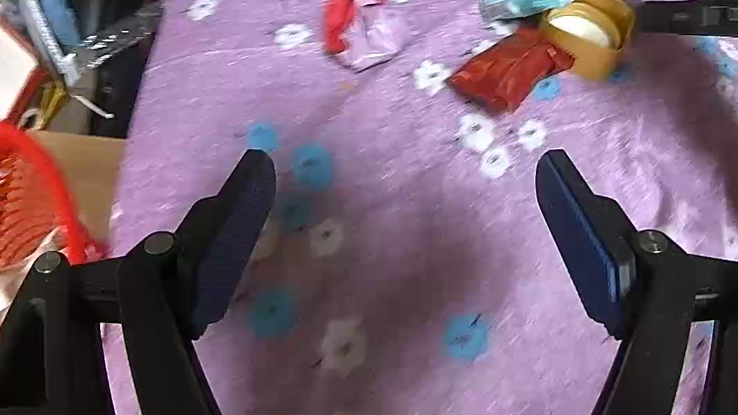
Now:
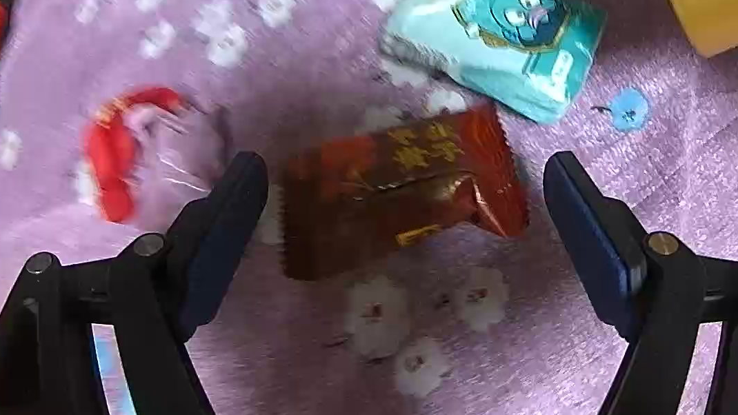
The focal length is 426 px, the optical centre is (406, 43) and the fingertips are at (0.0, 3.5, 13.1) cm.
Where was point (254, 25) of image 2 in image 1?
out of view
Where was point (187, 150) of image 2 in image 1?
[393, 27]
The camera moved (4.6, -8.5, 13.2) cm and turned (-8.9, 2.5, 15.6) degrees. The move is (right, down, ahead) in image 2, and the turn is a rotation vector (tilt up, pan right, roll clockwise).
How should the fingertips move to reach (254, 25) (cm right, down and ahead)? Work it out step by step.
In image 1: out of view, so can't triangulate
Depth ≈ 18.9 cm
Right of the camera ≈ -7.1 cm
Down from the camera ≈ -0.8 cm
Offset = (right, down, depth) - fingertips = (-7.1, -0.8, 18.9) - (0.0, 3.5, 13.1) = (-7.1, -4.3, 5.8) cm
Is that point where the fingertips would close? no
